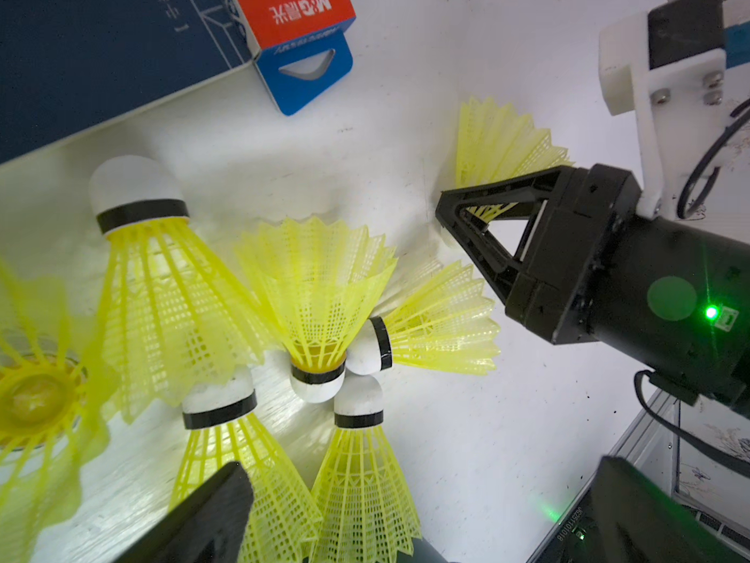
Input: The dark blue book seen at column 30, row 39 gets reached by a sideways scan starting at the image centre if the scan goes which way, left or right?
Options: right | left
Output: left
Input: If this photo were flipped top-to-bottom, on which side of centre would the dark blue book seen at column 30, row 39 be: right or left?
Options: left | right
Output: left
